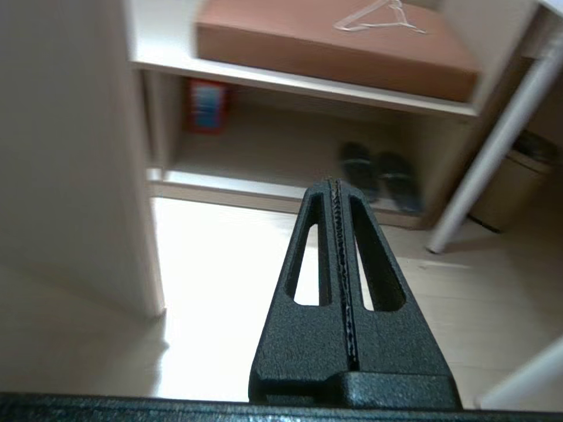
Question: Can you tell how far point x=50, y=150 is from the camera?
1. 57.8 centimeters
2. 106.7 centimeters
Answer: 1. 57.8 centimeters

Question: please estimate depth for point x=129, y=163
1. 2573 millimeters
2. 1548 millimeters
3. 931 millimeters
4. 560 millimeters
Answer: 4. 560 millimeters

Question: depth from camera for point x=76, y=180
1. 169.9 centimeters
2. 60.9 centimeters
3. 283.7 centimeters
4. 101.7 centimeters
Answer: 2. 60.9 centimeters

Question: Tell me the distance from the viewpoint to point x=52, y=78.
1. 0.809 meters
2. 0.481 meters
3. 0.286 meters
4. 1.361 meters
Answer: 2. 0.481 meters

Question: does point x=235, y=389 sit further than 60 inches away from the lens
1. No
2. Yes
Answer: 1. No

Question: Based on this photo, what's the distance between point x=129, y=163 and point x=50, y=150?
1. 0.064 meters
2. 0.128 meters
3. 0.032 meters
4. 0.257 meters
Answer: 2. 0.128 meters

